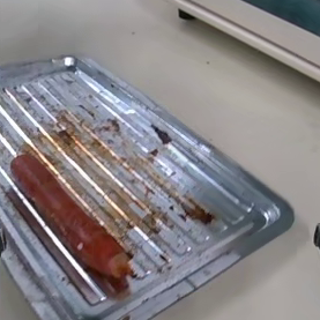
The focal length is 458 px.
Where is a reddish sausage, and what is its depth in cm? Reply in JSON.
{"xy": [68, 216], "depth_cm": 24.2}
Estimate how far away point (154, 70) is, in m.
0.390
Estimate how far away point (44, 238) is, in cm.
24.2
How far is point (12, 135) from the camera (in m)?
0.307
